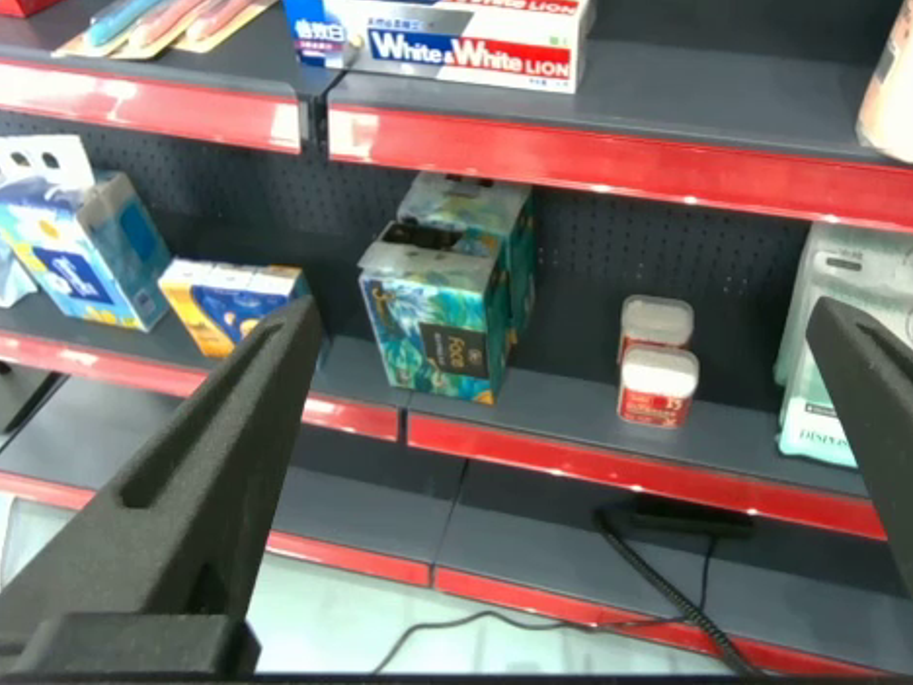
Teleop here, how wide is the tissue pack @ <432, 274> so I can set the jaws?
145 mm
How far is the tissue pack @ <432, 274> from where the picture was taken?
620 mm
